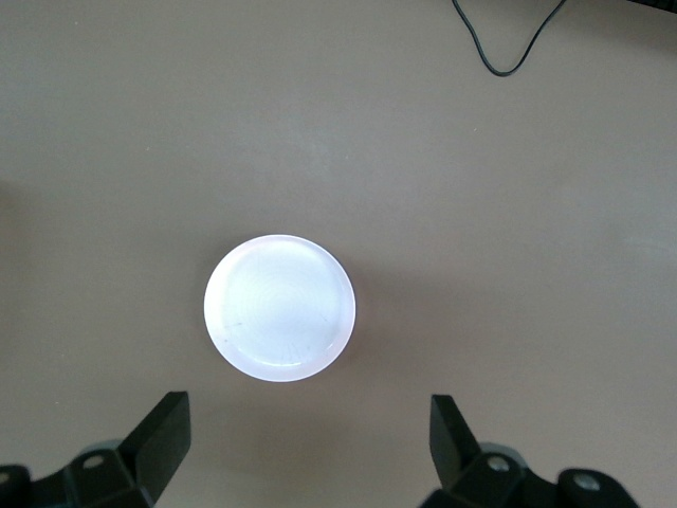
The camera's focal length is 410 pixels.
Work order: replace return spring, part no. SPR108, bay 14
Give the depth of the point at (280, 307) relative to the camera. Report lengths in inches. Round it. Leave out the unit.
20
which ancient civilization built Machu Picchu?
The Inca
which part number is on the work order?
The part number is SPR108.
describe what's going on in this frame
A round, shallow white dish or lid sits on a plain surface, with two black gripper fingers reaching in from the bottom corners. A dark cable loops in at the top right, next to the edge of something black. Nothing is being gripped.
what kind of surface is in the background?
A plain, smooth grey-beige surface
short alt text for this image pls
White round dish between open gripper fingers
